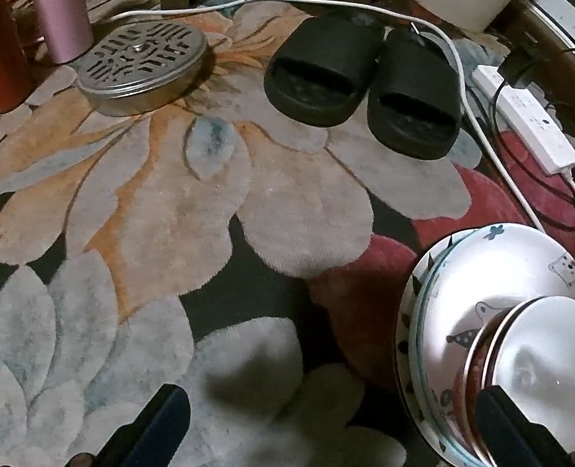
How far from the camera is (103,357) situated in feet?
0.668

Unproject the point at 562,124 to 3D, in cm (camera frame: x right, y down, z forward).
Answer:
(44.3, -20.9, 42.1)

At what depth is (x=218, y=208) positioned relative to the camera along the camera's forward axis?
263 millimetres

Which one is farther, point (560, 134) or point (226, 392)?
point (560, 134)

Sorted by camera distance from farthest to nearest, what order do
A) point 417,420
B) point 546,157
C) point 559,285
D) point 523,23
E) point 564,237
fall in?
point 523,23, point 546,157, point 564,237, point 559,285, point 417,420

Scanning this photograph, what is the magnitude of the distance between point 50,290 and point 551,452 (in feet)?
0.988

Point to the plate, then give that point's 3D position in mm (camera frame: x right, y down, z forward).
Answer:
(501, 275), at (163, 28, 227)

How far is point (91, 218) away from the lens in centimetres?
24.8

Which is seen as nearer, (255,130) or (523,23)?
(255,130)

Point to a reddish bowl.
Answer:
[470,394]

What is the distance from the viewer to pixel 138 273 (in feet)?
0.764

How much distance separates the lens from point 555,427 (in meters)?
0.131

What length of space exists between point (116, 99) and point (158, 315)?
0.202 metres

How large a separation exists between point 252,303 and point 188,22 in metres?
0.382

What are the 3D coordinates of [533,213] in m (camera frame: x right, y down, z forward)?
(0.256, -0.031, 0.297)

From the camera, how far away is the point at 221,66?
341mm

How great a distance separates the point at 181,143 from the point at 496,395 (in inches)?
11.39

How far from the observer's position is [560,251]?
0.697 feet

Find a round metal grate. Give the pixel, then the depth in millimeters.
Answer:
(142,60), 287 millimeters

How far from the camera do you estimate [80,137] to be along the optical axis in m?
0.284

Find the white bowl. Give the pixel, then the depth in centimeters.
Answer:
[556,364], 15.1 centimeters
